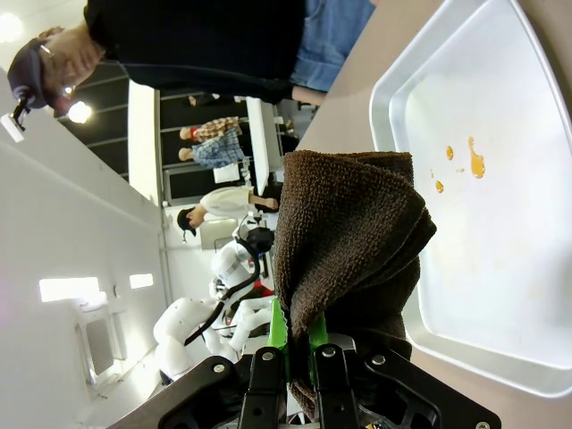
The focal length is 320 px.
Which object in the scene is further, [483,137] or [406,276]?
[483,137]

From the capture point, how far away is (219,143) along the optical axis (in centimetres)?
425.3

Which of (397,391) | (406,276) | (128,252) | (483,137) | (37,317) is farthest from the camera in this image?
(128,252)

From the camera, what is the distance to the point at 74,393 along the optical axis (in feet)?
6.14

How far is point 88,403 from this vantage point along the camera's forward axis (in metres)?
2.01

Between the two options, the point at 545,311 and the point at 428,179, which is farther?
the point at 428,179

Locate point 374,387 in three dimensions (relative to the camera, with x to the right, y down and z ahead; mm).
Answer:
(27, 51, 89)

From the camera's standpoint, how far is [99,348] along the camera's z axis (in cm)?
252.0

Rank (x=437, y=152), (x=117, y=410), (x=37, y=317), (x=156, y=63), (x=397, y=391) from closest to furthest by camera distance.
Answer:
1. (x=397, y=391)
2. (x=437, y=152)
3. (x=156, y=63)
4. (x=37, y=317)
5. (x=117, y=410)

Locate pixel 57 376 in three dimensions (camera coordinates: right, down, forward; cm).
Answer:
(-164.9, 112.2, 174.6)

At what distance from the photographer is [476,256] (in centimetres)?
29.8

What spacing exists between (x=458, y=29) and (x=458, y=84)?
0.06m

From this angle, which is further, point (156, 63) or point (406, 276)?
point (156, 63)

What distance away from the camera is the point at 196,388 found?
8.4cm

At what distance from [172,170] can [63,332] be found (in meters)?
3.67

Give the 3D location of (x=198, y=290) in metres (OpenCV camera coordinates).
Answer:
(-1.437, 1.133, 5.162)

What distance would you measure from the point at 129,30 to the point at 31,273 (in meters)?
2.07

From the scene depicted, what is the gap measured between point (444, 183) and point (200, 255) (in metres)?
5.16

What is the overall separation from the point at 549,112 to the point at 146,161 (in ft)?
18.41

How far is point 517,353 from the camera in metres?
0.23

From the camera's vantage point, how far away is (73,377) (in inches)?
76.61

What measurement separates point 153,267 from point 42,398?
133.57 inches

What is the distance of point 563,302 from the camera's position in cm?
18.7
